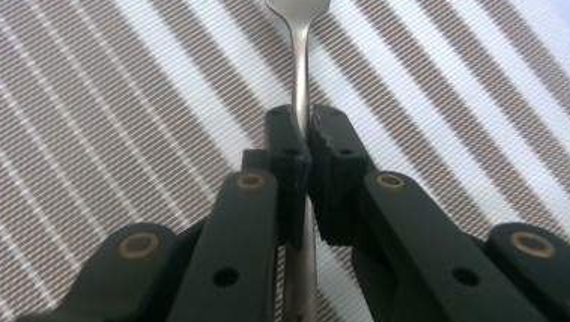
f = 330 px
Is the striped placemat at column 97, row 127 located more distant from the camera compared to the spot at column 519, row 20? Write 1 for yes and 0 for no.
0
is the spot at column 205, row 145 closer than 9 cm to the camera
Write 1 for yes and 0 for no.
0
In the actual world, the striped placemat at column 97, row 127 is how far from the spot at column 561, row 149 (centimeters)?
18 cm
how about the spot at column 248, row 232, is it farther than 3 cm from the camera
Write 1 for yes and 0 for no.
1
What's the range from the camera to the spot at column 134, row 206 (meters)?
0.11 m
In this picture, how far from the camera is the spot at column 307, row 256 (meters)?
0.09 m
